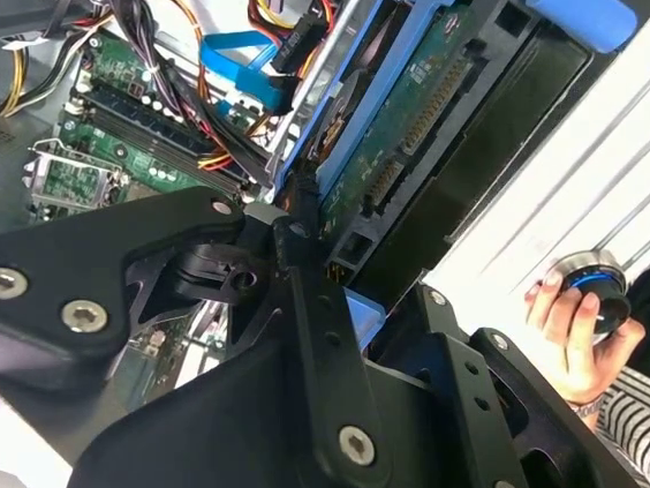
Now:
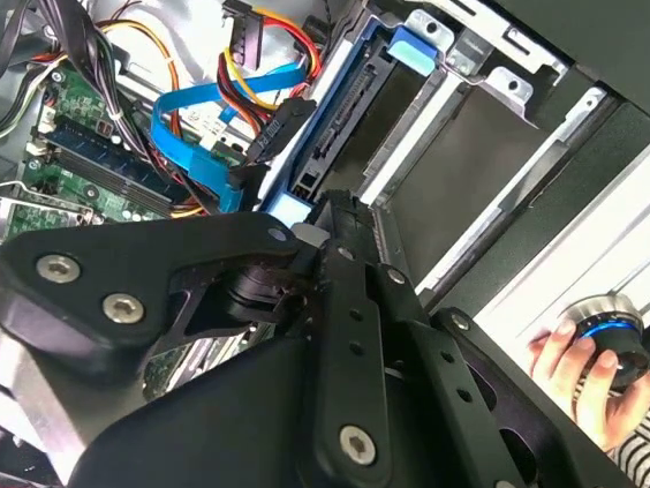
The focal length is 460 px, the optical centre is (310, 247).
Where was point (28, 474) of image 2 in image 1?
hidden
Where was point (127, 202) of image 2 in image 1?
[153, 160]
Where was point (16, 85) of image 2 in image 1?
[56, 52]
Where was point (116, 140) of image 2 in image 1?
[146, 100]
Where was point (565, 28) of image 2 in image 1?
out of view
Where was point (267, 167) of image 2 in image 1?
[298, 78]
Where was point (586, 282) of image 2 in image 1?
[572, 237]
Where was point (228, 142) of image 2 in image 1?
[246, 104]
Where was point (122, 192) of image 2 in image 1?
[149, 150]
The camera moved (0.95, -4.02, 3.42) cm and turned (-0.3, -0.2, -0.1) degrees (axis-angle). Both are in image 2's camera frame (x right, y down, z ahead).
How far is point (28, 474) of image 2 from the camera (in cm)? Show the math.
Same point in image 1: hidden, so can't triangulate
Estimated depth ≈ 30.8 cm
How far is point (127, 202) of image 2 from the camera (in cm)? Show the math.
Same point in image 1: (153, 160)
Lens distortion: small
Corrected for the turn = (153, 160) rotated by (0.3, 0.2, 0.1) degrees = (155, 157)
Shift in y = 157 - 202 = -45 px
Pixels from centre = 157 - 247 = -90 px
Depth = (focal length × move down - pixels from centre × move ahead) / shift = (460 × (-4.02) - (-90) × 3.42) / (-45) = (-1849.2 - (-307.8)) / (-45) = -1541.4 / (-45) = 34.3 cm
